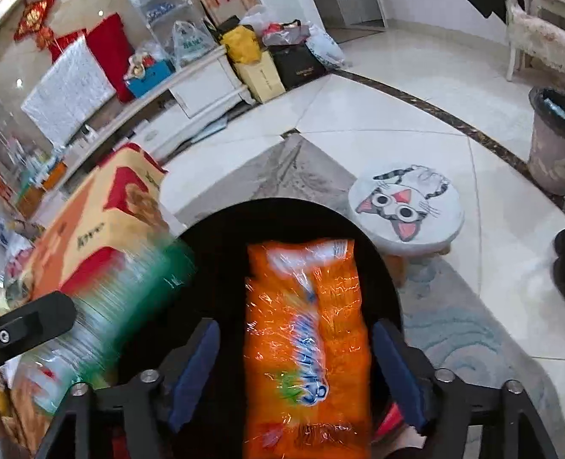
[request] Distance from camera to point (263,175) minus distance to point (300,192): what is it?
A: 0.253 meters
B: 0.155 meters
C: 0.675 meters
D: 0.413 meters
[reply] B: 0.155 meters
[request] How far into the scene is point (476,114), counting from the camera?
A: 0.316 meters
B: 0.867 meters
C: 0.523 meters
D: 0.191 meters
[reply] B: 0.867 meters
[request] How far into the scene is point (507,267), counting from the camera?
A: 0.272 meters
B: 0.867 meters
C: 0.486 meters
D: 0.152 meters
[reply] C: 0.486 meters
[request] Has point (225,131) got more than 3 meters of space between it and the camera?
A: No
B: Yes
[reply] A: No
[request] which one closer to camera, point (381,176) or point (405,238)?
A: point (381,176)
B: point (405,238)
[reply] B: point (405,238)
